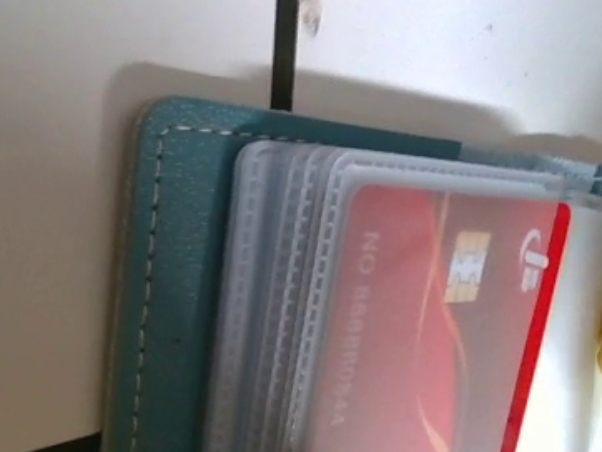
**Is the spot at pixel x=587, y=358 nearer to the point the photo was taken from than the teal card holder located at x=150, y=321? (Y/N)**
N.

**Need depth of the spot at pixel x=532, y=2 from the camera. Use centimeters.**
12.4 centimeters.

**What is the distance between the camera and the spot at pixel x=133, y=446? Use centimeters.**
8.2 centimeters.

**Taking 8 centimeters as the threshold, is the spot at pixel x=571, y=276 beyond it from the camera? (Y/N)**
Y.

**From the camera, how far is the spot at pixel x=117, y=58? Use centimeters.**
7.4 centimeters.

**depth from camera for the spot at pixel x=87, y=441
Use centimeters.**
8.0 centimeters.

